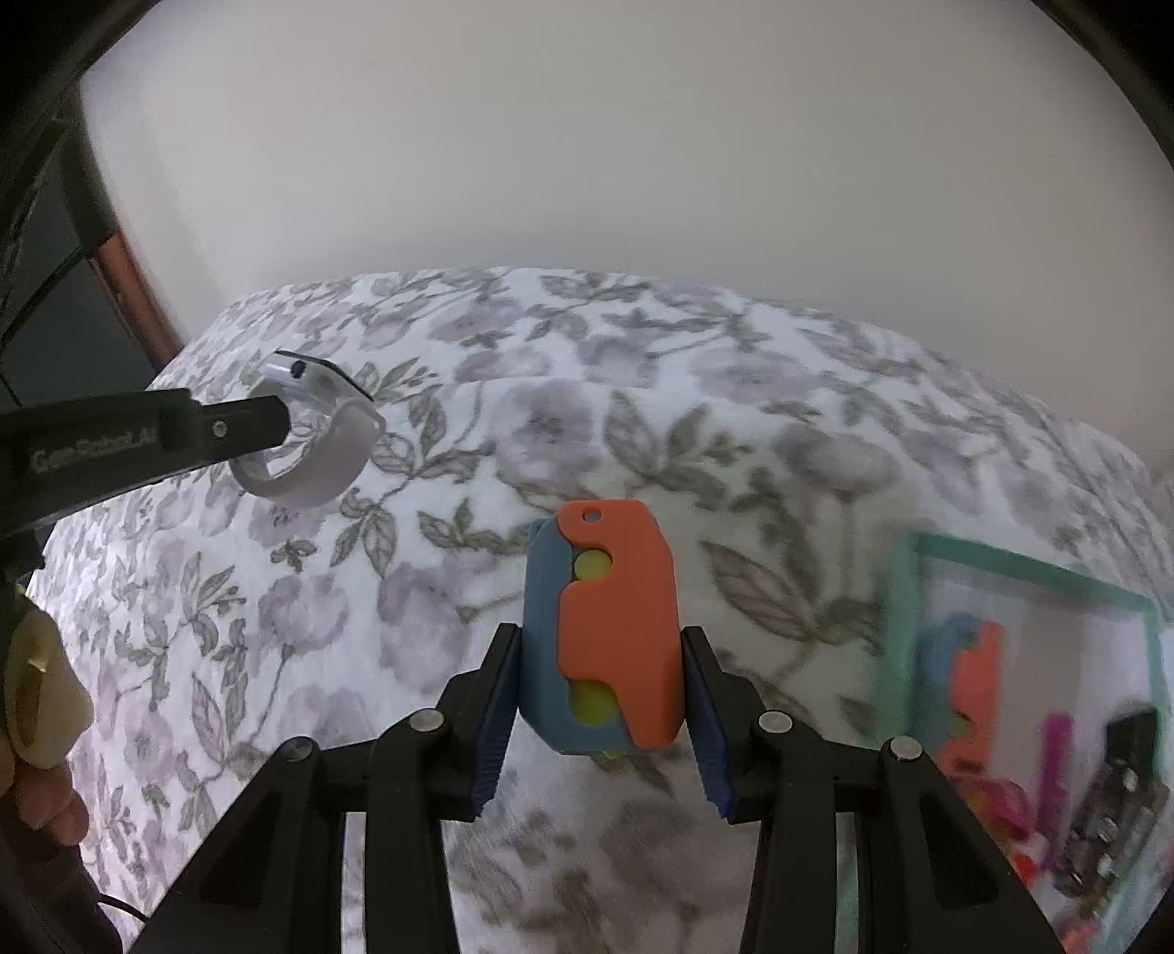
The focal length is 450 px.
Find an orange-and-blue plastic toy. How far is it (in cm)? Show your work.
Position in the image: (601, 630)
Edge pixels: (523, 629), (678, 624)
Size in pixels = √((678 - 523)² + (629 - 624)²) = 155 px
True size ≈ 3.9 cm
Distance from the camera = focal length · true size / size in pixels = 450 · 3.9 / 155 = 11.3 cm
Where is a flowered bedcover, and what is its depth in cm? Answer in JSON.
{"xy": [784, 439], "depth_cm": 22.5}
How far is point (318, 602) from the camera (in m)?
0.199
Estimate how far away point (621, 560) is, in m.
0.116
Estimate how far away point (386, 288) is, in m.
0.395
